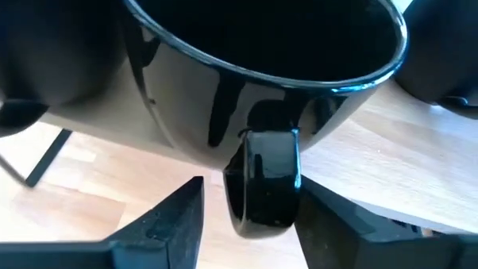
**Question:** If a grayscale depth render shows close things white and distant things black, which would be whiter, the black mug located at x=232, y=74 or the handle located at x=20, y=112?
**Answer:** the black mug

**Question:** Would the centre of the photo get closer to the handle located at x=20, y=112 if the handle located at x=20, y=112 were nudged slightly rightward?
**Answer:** yes

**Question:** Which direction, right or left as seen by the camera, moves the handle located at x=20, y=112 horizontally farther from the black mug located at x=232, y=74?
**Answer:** left

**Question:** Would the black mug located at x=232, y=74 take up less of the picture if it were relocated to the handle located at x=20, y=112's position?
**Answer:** yes

